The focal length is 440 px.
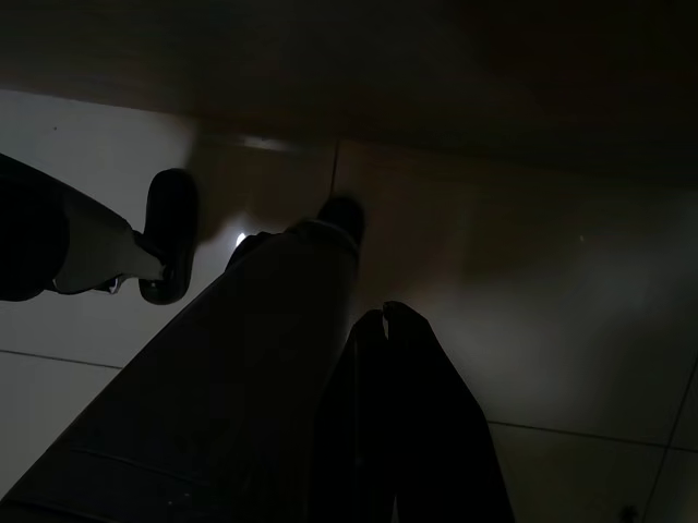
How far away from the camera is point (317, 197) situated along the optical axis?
59.7 cm

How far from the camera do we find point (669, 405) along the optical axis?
63.9 centimetres

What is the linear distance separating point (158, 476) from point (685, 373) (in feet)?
2.501

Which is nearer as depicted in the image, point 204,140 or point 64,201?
point 64,201

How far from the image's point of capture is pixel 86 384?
2.165 feet

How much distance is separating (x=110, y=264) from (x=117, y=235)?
0.096ft

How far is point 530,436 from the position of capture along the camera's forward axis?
65.0 cm

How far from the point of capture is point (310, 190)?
1.955 ft

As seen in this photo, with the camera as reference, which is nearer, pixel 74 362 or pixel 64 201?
pixel 64 201

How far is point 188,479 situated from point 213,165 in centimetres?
54.9

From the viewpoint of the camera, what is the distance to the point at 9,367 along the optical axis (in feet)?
2.174

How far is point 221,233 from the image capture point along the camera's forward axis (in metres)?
0.612

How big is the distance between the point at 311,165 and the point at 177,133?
186mm

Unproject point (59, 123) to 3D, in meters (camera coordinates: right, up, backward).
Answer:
(-0.393, 0.181, -0.597)

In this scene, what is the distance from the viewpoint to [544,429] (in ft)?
2.131

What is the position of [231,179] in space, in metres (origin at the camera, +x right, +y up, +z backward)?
(-0.157, 0.105, -0.599)

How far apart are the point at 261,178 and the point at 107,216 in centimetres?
21.8

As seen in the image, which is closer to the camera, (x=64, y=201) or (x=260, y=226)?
(x=64, y=201)

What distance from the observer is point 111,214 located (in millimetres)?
437

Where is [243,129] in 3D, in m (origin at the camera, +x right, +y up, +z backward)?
(-0.138, 0.169, -0.584)

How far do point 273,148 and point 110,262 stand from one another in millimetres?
255
